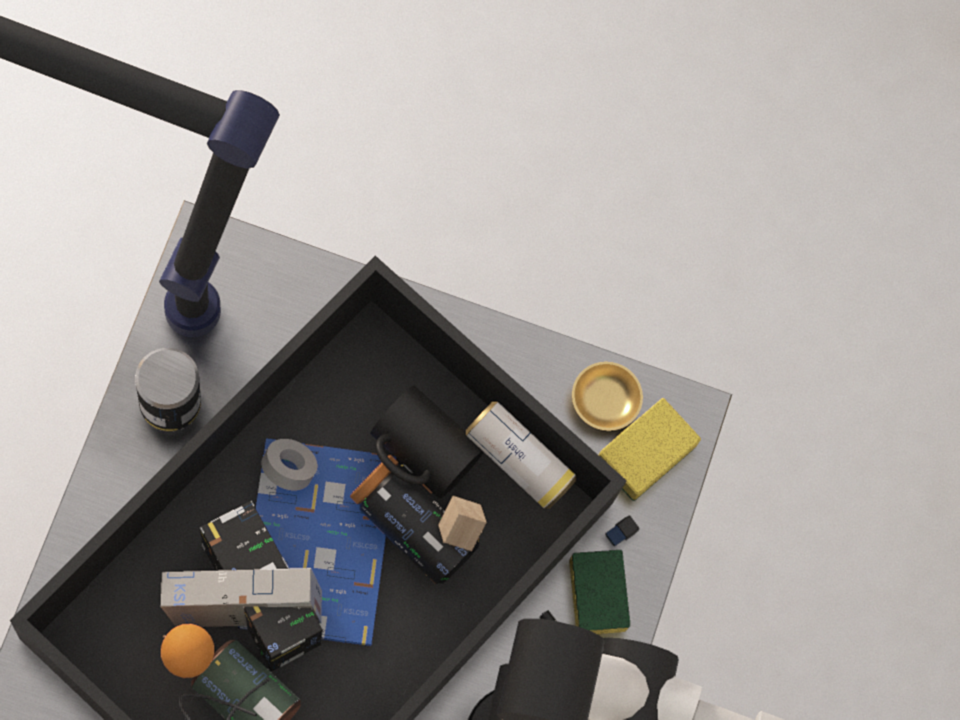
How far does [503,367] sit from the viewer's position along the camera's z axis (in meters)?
2.95

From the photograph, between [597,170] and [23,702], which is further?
[597,170]

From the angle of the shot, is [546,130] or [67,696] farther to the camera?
[546,130]

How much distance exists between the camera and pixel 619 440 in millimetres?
2898

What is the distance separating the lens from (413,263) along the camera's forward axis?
151.95 inches

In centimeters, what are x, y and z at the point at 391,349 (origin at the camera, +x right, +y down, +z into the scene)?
(-10.8, -1.3, 294.1)

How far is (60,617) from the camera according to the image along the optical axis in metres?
2.81

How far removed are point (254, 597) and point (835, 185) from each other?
5.243ft

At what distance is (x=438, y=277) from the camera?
12.653ft

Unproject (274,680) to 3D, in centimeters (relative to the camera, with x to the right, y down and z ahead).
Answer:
(-23.5, 36.7, 275.4)

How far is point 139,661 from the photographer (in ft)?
9.20

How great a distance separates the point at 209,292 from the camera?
9.538 ft

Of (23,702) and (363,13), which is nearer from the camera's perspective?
(23,702)

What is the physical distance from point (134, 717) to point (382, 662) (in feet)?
0.97

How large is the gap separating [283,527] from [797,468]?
1.22 metres

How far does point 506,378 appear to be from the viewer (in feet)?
9.25

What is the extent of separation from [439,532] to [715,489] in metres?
1.08
